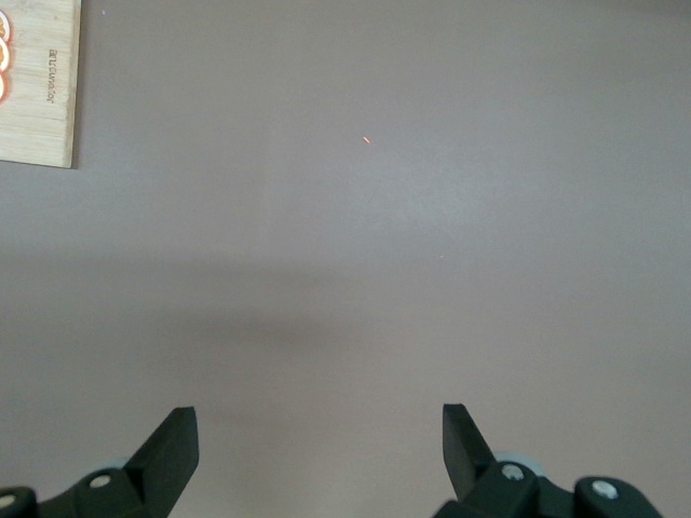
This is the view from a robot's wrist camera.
Question: Point (671,220) is how far from the camera, in centimetres? Number only.
Answer: 58

Question: Next, the distance between point (675,269) and point (181,382). In centimetres, please. Number only.
Answer: 73

Question: What's the camera's distance to point (407,345), in centimetres? Number only.
Answer: 61

Question: Camera distance of point (481,173), in centimetres? Number only.
Answer: 58

Question: How far do you reckon point (306,475) is from point (493,435), in centimetres? Number only.
Answer: 29

